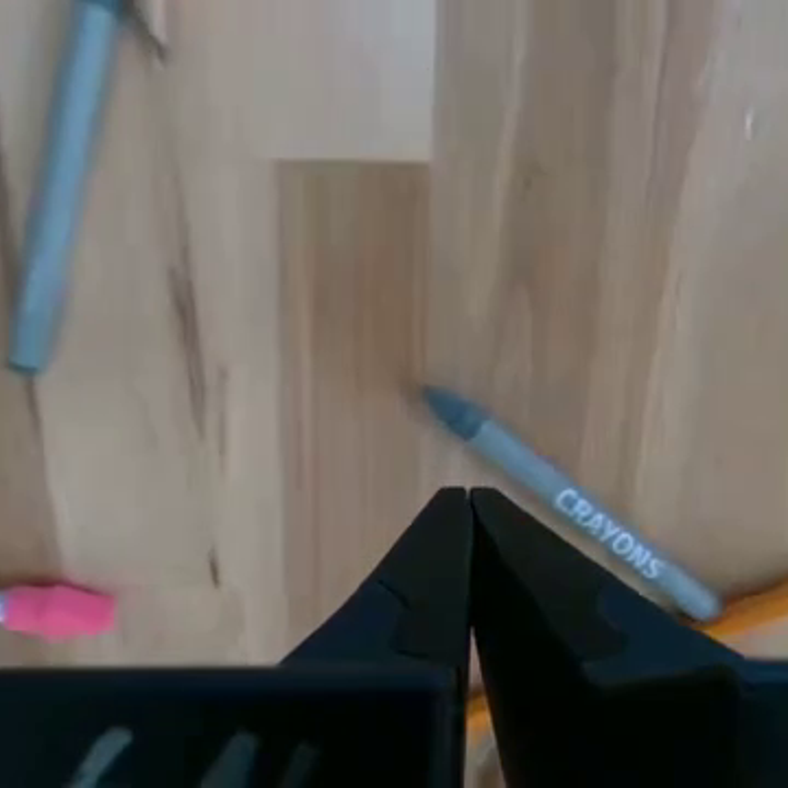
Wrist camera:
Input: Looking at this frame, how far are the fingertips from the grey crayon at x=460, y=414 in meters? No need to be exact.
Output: The Euclidean distance from the gripper fingertips to the grey crayon at x=460, y=414 is 0.05 metres.
